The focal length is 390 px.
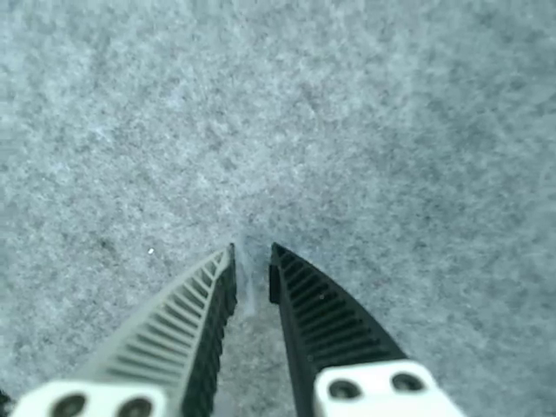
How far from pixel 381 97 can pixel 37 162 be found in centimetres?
11.1

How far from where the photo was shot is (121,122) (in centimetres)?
12.3

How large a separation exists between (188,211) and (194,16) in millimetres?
59

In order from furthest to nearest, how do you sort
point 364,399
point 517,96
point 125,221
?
point 125,221 > point 517,96 > point 364,399

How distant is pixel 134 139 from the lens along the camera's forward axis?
12.4 cm

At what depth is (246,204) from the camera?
12.7 cm

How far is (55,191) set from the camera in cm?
13.1

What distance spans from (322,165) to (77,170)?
0.079 metres

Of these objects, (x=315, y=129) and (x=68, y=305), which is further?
(x=68, y=305)

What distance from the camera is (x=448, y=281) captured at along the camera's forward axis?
128 mm

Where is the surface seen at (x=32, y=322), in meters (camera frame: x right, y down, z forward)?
(-0.091, 0.042, 0.146)

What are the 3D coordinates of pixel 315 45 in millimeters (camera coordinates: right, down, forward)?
(11, -47, 113)

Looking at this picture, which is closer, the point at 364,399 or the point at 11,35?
the point at 364,399

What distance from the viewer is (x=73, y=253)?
0.137 m

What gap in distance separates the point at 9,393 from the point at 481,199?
0.190 m

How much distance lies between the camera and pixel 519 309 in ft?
0.418

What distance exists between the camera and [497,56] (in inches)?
4.32

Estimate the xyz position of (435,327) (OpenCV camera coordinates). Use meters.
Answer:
(0.054, 0.040, 0.133)

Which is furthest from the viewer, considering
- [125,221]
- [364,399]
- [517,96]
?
[125,221]

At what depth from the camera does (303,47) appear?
114mm

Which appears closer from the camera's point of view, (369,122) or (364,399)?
(364,399)
